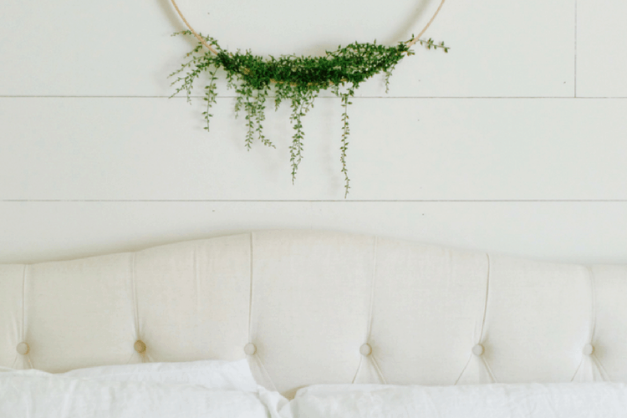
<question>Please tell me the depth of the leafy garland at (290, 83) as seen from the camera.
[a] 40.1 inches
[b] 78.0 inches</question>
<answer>[a] 40.1 inches</answer>
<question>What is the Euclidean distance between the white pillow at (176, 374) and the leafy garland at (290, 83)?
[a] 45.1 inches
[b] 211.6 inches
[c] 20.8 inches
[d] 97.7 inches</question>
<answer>[c] 20.8 inches</answer>
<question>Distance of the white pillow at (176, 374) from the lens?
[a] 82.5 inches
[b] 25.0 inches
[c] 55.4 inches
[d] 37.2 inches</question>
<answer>[d] 37.2 inches</answer>
